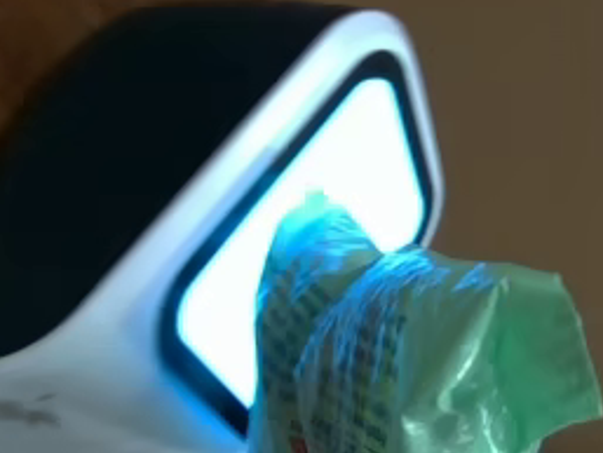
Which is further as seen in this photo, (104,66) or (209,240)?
(104,66)

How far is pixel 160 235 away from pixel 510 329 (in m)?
0.08

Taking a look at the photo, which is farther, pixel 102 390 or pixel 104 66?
pixel 104 66

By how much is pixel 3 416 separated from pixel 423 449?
100mm

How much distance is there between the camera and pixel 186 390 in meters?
0.16

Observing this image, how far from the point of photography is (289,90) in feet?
0.51

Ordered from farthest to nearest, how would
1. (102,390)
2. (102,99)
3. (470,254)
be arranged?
(470,254), (102,99), (102,390)

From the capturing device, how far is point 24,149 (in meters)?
0.18

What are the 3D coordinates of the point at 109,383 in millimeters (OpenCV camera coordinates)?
(-35, 29, 145)

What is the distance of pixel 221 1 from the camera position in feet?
0.62

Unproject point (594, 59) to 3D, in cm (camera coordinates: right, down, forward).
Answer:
(11.2, -6.3, 28.2)

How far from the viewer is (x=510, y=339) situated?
0.09 metres

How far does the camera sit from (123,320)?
0.14 m

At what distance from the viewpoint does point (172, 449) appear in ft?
0.54

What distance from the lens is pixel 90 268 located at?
0.469ft

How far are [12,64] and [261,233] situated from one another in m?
0.08

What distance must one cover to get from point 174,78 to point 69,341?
0.206ft

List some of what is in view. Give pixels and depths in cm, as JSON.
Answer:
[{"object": "white-and-black barcode scanner", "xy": [95, 327], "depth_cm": 13.8}]
